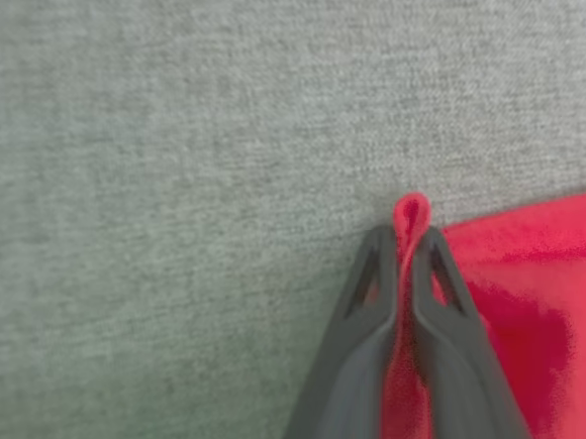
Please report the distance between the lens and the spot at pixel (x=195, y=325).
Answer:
The z-distance from the camera to the spot at pixel (x=195, y=325) is 4.0 inches.
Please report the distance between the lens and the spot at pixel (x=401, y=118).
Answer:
The z-distance from the camera to the spot at pixel (x=401, y=118) is 3.9 inches.
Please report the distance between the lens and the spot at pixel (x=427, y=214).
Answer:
The z-distance from the camera to the spot at pixel (x=427, y=214) is 3.8 inches.
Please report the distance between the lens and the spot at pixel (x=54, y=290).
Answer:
The z-distance from the camera to the spot at pixel (x=54, y=290) is 4.0 inches.
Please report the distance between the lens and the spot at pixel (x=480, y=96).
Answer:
The z-distance from the camera to the spot at pixel (x=480, y=96) is 3.9 inches.
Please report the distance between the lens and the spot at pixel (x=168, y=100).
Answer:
The z-distance from the camera to the spot at pixel (x=168, y=100) is 4.0 inches.
